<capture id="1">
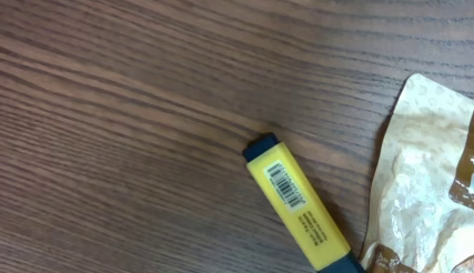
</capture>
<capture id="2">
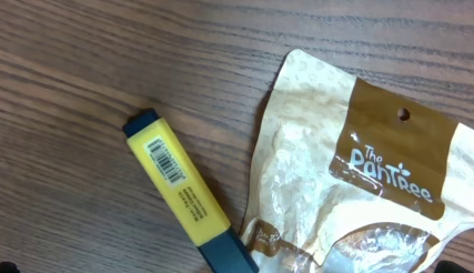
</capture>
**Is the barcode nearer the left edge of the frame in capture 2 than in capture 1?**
yes

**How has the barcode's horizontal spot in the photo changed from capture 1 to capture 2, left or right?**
left

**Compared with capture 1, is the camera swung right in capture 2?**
yes

